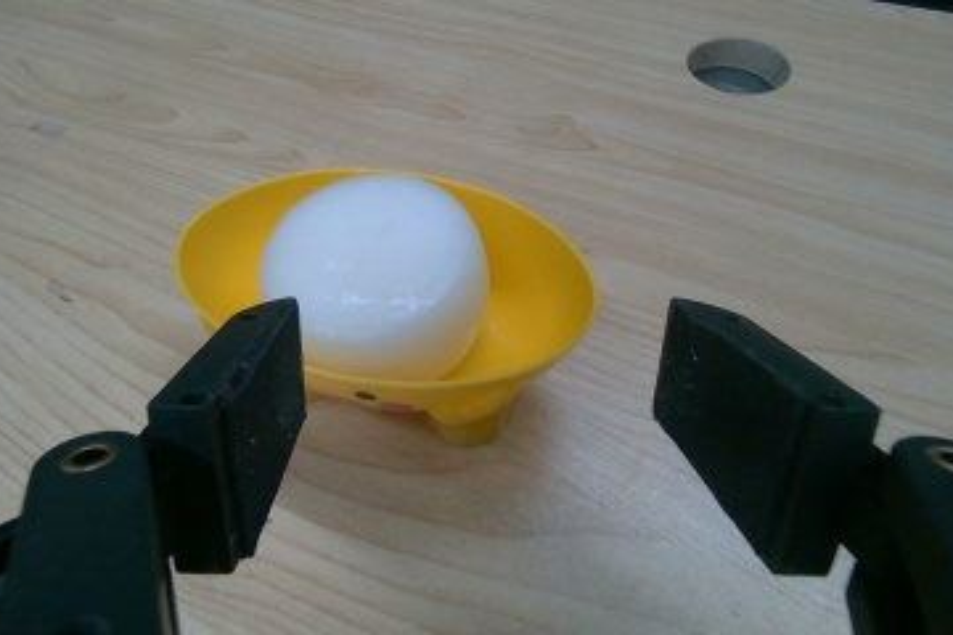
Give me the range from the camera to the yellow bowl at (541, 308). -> 174 millimetres
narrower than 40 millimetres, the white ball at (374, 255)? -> no
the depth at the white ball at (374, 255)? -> 159 millimetres
